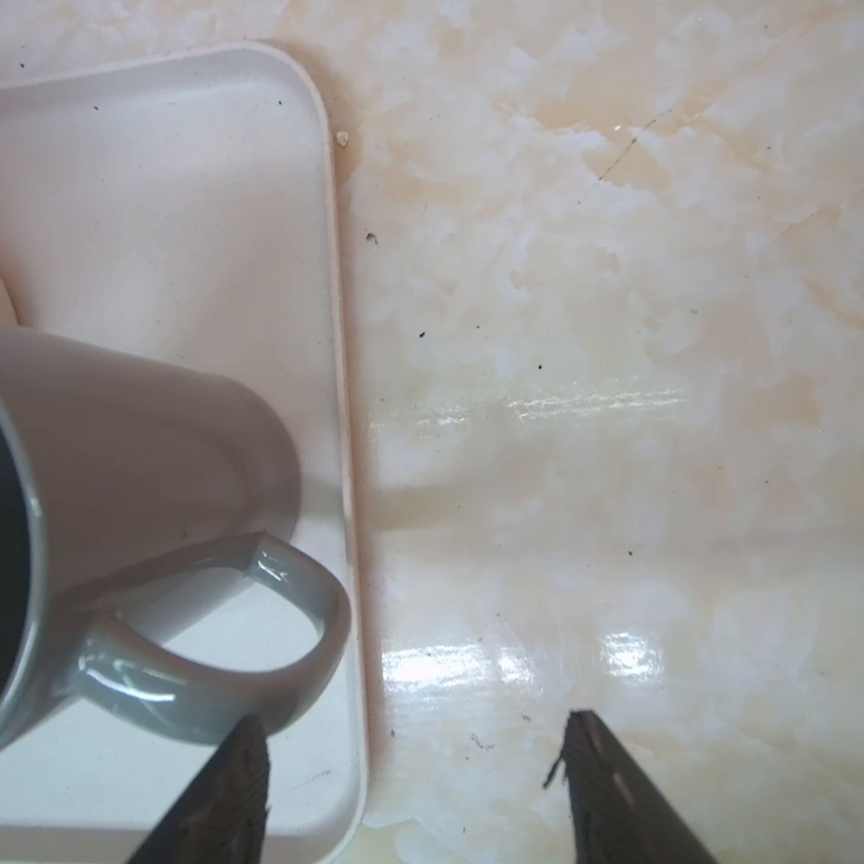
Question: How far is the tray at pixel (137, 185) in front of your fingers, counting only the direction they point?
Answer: About 6.3 inches.

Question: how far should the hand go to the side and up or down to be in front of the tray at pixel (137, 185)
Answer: Shift it 4.0 inches left and 2.9 inches up.

